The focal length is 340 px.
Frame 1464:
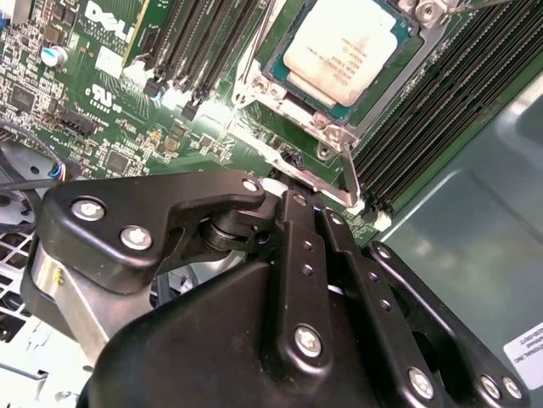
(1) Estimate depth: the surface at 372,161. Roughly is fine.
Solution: 19 cm
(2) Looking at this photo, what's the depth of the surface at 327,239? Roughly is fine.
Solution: 12 cm
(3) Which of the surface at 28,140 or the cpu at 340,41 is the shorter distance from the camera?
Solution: the cpu at 340,41
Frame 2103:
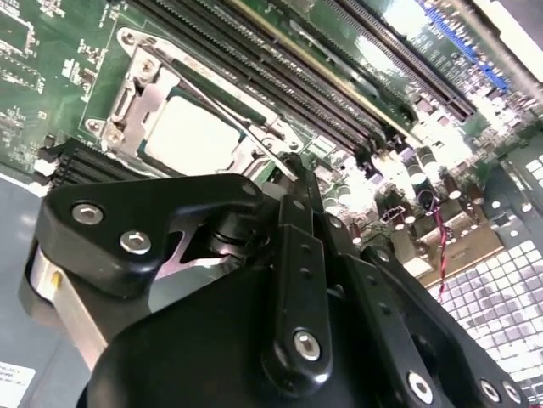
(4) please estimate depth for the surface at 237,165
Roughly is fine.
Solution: 19 cm
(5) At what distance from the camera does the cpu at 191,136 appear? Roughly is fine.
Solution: 18 cm
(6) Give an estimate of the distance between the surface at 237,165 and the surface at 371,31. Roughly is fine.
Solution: 9 cm
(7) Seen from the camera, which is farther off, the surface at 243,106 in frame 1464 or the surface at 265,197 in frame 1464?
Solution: the surface at 243,106 in frame 1464
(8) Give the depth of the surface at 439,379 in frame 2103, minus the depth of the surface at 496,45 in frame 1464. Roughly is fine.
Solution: -7 cm
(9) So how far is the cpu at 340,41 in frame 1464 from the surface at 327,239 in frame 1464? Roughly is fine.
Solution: 10 cm
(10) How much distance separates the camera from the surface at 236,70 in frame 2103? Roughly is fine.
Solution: 15 cm
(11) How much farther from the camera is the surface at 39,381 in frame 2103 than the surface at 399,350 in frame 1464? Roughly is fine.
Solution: 9 cm
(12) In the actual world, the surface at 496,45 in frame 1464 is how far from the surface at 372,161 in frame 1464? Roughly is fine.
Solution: 8 cm
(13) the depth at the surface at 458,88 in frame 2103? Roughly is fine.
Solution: 16 cm
